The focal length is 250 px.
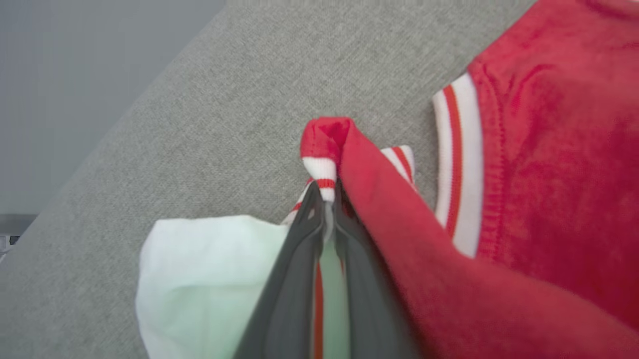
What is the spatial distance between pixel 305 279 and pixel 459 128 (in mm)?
80

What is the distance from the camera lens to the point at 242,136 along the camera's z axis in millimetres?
118

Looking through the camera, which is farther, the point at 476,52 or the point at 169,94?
the point at 169,94

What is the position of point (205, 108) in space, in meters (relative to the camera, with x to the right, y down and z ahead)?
(-0.060, -0.033, 0.128)

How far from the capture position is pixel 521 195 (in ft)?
0.285

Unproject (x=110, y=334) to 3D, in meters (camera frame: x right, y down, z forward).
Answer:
(-0.098, 0.077, 0.109)

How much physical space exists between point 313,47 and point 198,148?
0.252ft

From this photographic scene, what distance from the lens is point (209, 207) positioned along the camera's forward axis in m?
0.112

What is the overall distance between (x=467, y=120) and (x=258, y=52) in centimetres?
10.7

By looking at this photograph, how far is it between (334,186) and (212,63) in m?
0.104

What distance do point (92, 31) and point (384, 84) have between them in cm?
37.1

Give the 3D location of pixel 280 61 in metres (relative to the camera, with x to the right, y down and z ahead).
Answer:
(-0.020, -0.057, 0.125)

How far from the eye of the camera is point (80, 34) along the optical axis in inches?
10.74

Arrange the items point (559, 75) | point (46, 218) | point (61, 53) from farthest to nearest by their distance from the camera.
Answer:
point (61, 53) > point (46, 218) > point (559, 75)

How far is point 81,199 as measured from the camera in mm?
135

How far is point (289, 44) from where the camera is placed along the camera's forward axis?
0.415ft

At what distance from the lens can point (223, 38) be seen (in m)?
0.141

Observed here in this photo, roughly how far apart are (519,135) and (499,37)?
0.048 meters

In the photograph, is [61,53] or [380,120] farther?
[61,53]

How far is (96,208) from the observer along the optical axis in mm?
129

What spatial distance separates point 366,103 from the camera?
0.353ft

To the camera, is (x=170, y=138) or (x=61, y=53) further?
(x=61, y=53)

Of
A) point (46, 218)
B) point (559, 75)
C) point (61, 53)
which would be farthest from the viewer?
point (61, 53)
